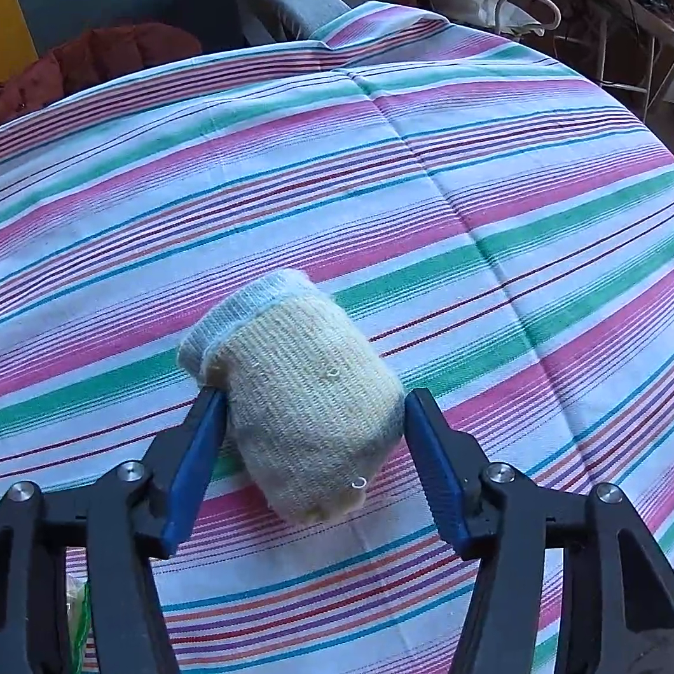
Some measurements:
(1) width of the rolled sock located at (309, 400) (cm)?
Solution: 5.2
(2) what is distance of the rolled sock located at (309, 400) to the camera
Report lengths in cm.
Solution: 10.5
